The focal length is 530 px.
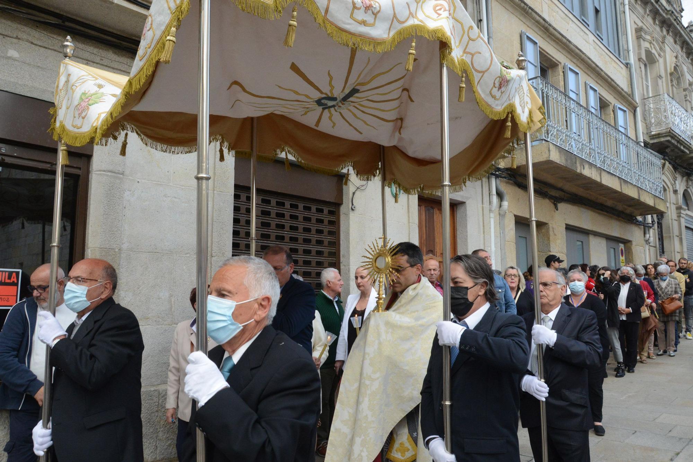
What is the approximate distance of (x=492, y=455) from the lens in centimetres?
266

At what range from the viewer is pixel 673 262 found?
13.2 meters

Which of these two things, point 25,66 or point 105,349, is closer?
point 105,349

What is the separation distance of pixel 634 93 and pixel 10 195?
17919 millimetres

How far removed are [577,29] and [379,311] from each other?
13.3m

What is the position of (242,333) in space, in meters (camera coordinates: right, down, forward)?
(-0.40, 0.40, 2.07)

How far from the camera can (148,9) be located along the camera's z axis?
5.43m

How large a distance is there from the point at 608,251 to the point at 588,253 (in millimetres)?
1861

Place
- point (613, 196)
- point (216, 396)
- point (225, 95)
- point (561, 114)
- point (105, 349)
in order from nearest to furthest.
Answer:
point (216, 396), point (105, 349), point (225, 95), point (561, 114), point (613, 196)

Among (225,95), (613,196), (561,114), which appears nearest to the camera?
(225,95)

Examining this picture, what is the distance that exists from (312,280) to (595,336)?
455cm

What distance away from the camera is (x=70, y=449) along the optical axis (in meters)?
2.84

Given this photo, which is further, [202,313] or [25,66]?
[25,66]

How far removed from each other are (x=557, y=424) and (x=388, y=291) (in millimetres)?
1628

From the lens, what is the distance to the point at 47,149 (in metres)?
5.11

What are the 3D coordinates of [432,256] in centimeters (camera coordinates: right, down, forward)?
(104, 31, 644)

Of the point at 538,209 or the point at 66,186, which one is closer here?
the point at 66,186

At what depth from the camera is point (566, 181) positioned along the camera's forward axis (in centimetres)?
1295

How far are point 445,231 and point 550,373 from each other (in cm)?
124

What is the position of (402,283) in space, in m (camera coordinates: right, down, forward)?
(0.40, 0.38, 3.82)

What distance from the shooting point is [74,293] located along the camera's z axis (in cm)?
308

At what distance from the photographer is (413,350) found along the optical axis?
365 cm

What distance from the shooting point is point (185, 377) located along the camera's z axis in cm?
185
